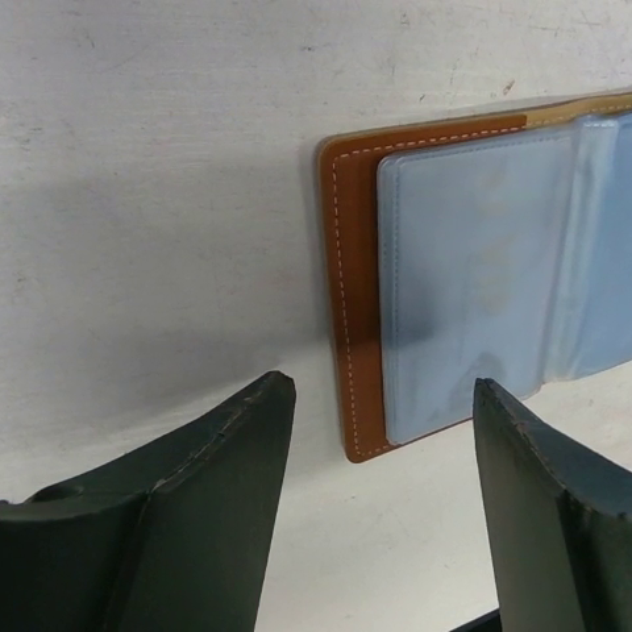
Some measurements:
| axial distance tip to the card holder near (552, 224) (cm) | 5 |
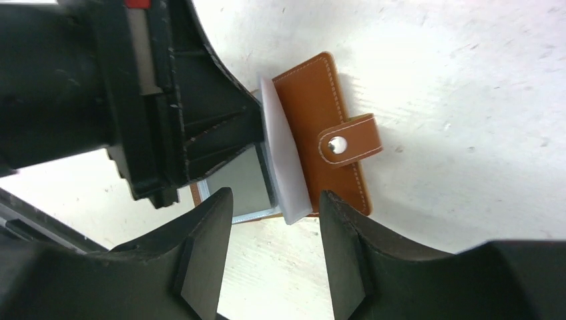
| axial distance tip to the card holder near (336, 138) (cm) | 4 |
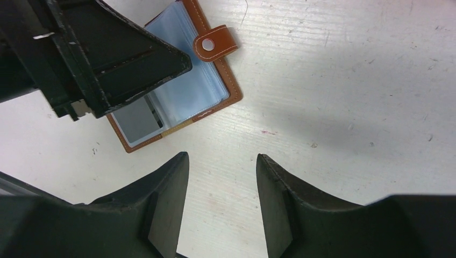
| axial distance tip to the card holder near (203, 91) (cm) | 8 |
